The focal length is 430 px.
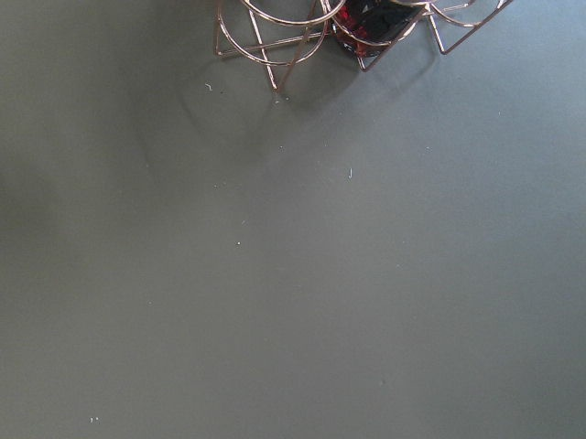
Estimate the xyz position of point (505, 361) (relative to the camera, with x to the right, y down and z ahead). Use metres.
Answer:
(0.208, 0.137, 0.416)

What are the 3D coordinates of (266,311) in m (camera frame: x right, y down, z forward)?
(-0.023, 0.077, 0.367)

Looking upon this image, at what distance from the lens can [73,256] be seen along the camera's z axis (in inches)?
13.23

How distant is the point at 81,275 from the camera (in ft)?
1.103

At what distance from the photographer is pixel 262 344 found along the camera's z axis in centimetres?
36.3

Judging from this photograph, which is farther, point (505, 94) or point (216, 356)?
point (505, 94)

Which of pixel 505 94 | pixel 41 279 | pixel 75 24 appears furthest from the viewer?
pixel 505 94

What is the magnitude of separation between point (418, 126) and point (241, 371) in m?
0.282

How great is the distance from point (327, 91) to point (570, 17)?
310 millimetres

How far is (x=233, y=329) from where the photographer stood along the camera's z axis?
14.12 inches

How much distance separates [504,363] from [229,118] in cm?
35.1

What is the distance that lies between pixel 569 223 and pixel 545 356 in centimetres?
14.1

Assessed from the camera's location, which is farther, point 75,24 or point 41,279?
point 75,24

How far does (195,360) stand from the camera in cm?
35.0

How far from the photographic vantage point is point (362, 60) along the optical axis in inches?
16.08

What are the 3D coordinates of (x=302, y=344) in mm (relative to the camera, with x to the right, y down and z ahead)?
(8, 107, 371)

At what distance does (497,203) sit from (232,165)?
26.8 cm

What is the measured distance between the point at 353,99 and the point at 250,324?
9.00 inches

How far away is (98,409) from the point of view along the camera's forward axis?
33.0cm

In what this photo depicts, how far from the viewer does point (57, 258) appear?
0.333 m

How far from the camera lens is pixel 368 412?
37.9cm

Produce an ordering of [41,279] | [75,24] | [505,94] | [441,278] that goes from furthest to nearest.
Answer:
[505,94] > [441,278] > [75,24] > [41,279]
